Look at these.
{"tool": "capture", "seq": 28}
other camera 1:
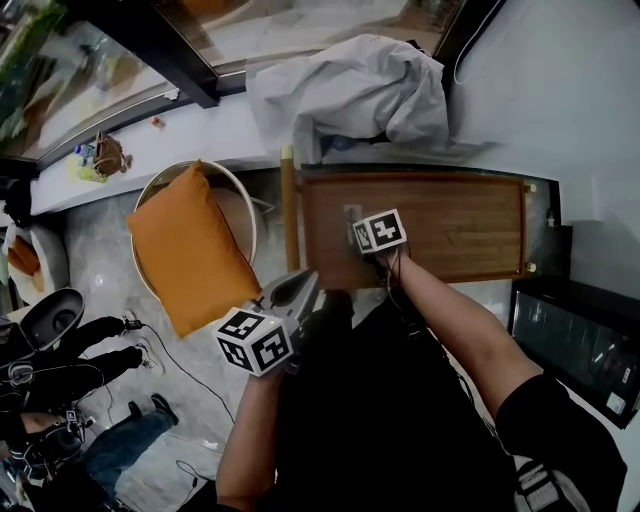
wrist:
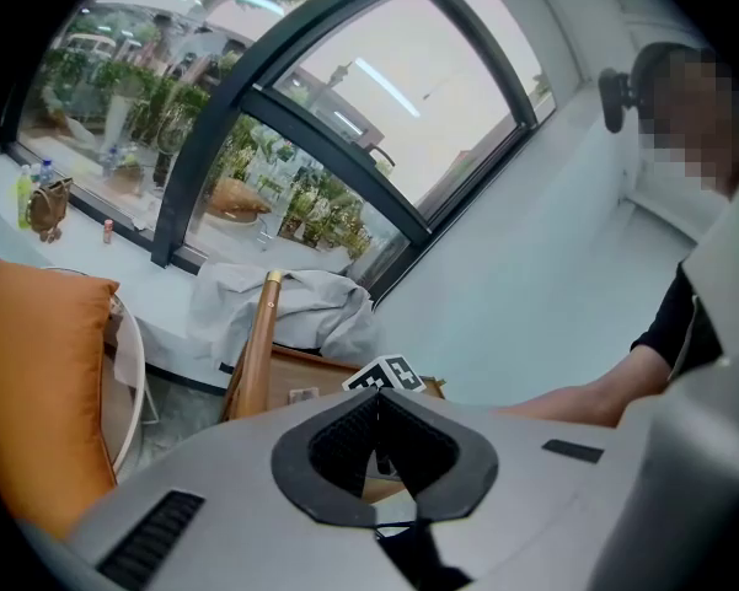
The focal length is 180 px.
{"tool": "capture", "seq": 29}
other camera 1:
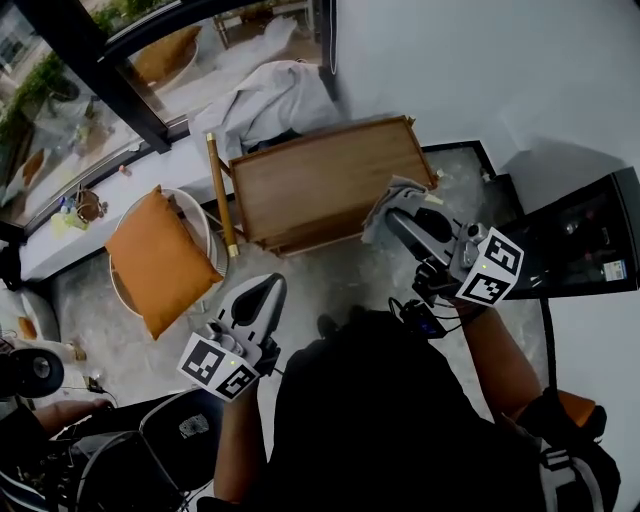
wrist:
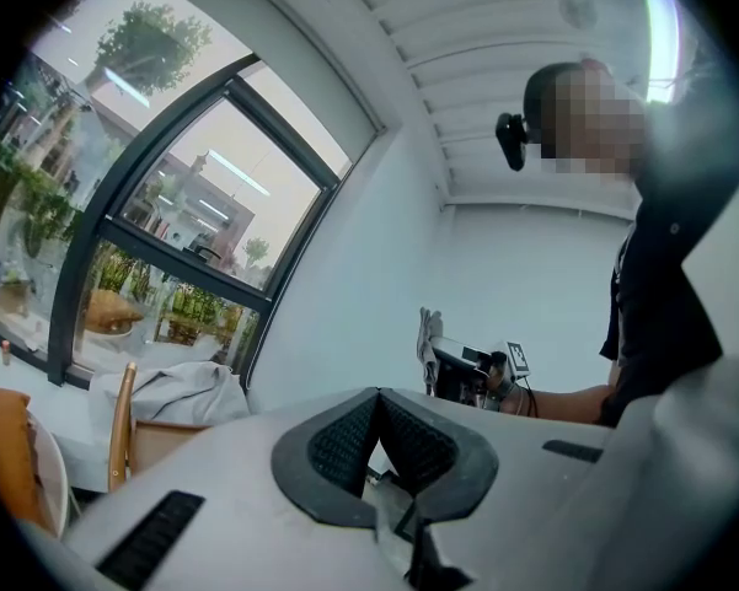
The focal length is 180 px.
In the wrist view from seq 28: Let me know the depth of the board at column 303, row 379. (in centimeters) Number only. 33.7
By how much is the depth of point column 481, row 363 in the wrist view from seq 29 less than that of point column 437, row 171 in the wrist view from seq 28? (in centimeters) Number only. 41.5
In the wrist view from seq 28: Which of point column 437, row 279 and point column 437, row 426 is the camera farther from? point column 437, row 279
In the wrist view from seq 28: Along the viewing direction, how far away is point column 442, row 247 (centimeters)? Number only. 75.9
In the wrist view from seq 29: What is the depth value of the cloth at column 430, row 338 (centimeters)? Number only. 26.1
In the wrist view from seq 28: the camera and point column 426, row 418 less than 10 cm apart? Yes
